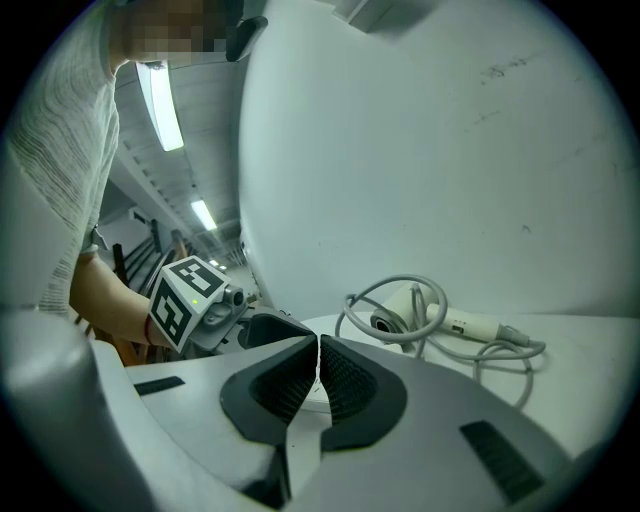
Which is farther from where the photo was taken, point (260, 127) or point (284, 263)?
point (284, 263)

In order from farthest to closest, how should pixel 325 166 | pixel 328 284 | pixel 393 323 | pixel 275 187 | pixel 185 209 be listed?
pixel 185 209, pixel 275 187, pixel 328 284, pixel 325 166, pixel 393 323

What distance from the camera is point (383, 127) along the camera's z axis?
205 mm

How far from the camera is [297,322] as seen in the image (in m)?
0.23

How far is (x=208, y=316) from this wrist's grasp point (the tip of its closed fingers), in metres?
0.11

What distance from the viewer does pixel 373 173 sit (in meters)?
0.27

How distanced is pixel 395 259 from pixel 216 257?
433.8cm

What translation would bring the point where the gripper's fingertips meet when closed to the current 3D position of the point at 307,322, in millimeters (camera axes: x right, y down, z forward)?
(-36, 157, 364)

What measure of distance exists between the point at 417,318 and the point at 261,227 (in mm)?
1340

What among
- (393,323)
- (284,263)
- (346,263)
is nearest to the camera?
(393,323)

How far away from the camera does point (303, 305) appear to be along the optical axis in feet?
3.37

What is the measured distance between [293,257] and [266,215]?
425 mm

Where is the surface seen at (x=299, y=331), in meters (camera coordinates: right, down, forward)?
(-0.031, 0.109, 0.211)

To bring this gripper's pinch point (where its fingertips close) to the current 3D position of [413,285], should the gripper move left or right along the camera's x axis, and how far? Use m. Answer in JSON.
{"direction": "right", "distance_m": 0.180}

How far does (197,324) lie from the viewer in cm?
11.7

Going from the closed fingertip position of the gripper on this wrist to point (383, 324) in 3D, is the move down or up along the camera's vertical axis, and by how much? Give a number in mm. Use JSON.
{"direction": "down", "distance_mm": 54}

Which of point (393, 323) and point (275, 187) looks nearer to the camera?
point (393, 323)

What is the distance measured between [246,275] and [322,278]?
3707 mm

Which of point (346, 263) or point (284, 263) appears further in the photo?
point (284, 263)

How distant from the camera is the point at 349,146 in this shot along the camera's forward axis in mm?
280

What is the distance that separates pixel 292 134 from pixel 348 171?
0.981 ft

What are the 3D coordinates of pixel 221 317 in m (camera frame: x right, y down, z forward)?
(-0.106, 0.063, 0.139)

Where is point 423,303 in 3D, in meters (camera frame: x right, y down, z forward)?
(0.168, 0.073, 0.212)

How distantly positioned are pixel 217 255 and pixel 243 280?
968mm

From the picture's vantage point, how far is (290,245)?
0.81 meters

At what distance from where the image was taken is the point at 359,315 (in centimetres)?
37.8

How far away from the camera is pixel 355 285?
0.45 metres
